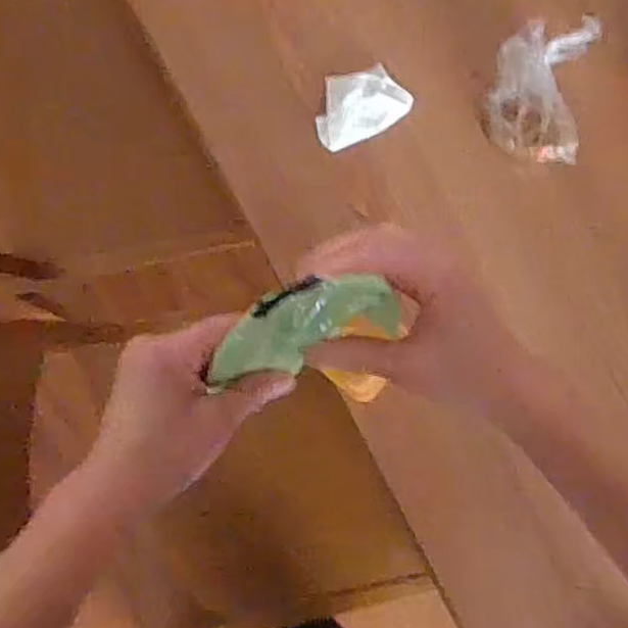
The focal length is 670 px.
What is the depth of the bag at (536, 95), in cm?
60.6
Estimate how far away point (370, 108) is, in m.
0.578
